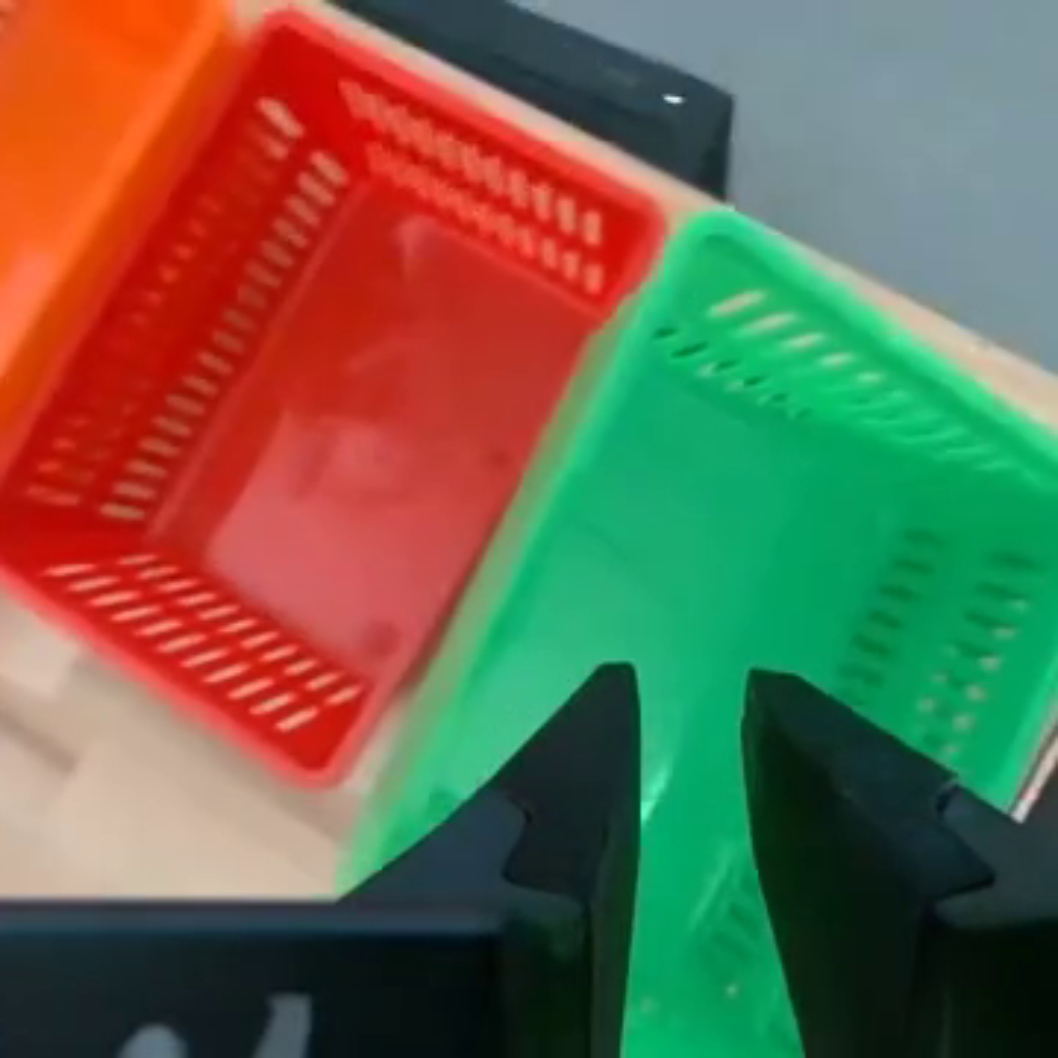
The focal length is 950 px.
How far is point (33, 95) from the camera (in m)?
0.290
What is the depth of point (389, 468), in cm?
28.0
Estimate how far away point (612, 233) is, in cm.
24.2
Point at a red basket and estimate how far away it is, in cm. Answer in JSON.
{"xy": [254, 489], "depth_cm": 28.3}
